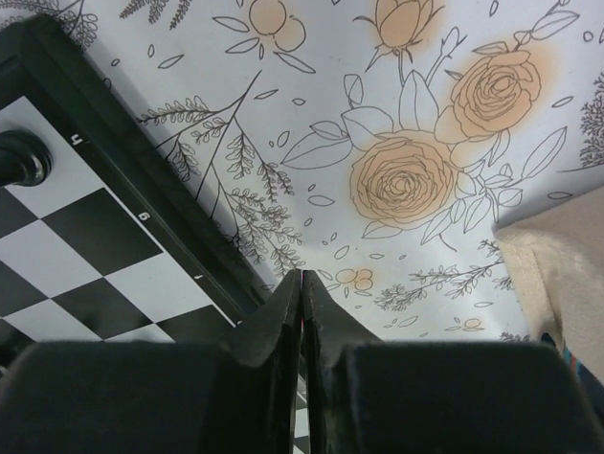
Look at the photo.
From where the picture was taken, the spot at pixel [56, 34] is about 106 millimetres away.
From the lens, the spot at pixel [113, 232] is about 136 millimetres away.
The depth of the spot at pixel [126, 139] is 120 millimetres.
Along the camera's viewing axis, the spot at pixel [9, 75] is 103 millimetres out.
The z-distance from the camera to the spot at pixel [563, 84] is 115 millimetres.
